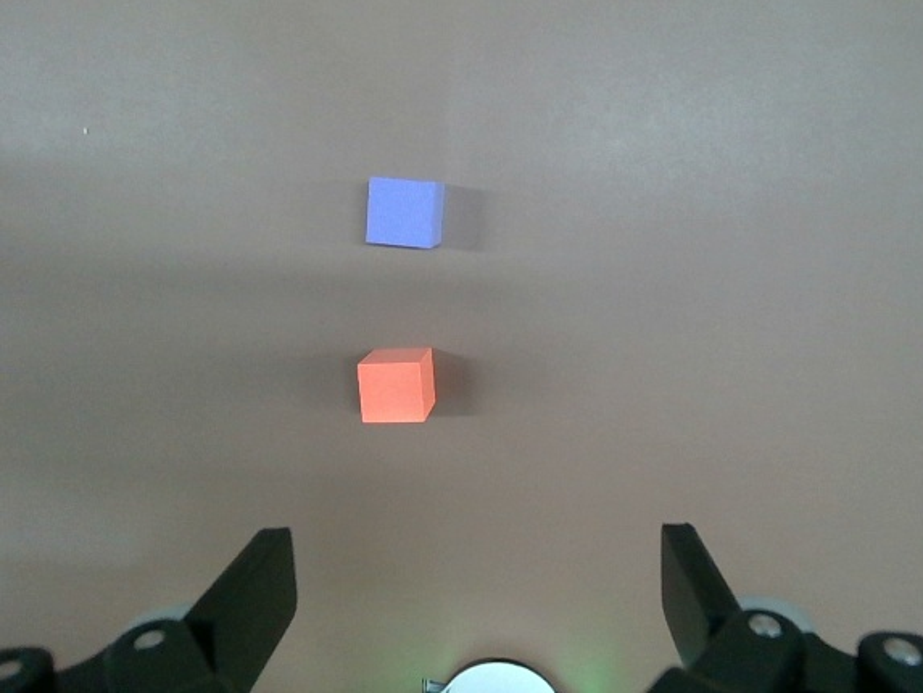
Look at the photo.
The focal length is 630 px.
I need the approach-axis distance from the fingertips to the blue block.
[A] 599 mm
[B] 426 mm
B
How far should the fingers shift up or down, in the wrist frame, to be in line with the blue block?
[A] up by 103 mm
[B] down by 103 mm
A
How far to the left or right of where the gripper is pointing is the blue block?
[A] right by 89 mm
[B] left by 89 mm
B
